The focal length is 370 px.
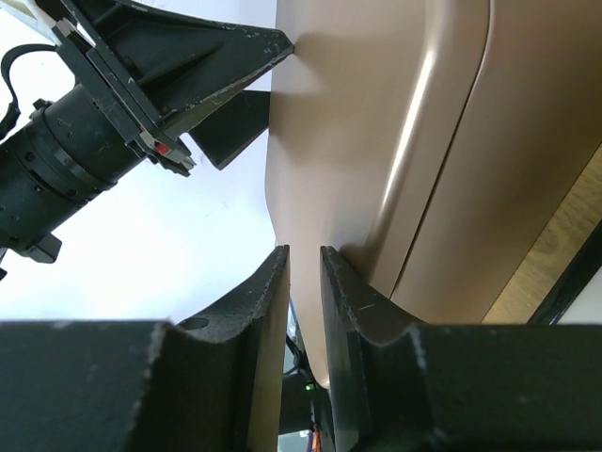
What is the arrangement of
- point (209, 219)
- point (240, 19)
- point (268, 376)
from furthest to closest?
point (209, 219)
point (240, 19)
point (268, 376)

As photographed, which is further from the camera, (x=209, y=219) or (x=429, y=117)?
(x=209, y=219)

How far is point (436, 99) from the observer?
89 mm

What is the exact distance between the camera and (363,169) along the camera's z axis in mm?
121

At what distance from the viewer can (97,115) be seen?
212 mm

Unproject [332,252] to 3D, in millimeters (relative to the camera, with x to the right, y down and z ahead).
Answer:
(11, 10, 145)

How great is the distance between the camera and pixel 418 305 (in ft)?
0.434

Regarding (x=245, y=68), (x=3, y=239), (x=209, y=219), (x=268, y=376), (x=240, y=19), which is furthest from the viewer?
(x=209, y=219)

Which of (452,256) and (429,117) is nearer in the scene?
(429,117)

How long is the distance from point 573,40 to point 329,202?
91 mm

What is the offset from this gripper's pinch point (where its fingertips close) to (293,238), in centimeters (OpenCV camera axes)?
(-0.5, -1.1, 5.7)

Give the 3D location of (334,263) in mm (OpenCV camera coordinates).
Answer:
(11, 13, 135)

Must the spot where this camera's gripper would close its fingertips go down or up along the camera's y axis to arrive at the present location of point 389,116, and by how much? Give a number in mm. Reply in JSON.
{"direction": "up", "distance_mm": 48}

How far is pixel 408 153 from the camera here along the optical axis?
9.7cm

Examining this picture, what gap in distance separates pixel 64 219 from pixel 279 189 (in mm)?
145

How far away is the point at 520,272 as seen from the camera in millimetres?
140

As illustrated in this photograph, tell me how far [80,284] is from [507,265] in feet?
2.396

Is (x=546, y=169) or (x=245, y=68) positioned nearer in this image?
(x=546, y=169)

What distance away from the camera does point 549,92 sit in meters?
0.092

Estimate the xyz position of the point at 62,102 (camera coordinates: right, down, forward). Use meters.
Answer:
(-0.143, -0.074, 0.213)

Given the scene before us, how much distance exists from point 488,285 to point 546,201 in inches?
1.50

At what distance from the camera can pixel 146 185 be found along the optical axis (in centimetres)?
57.6

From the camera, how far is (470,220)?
113 millimetres

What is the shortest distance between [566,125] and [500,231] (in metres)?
0.036

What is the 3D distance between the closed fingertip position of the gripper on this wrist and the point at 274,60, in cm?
12.0

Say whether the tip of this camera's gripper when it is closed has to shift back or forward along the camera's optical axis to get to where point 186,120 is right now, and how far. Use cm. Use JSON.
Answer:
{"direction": "forward", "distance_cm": 4.3}

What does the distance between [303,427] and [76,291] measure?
50.8cm
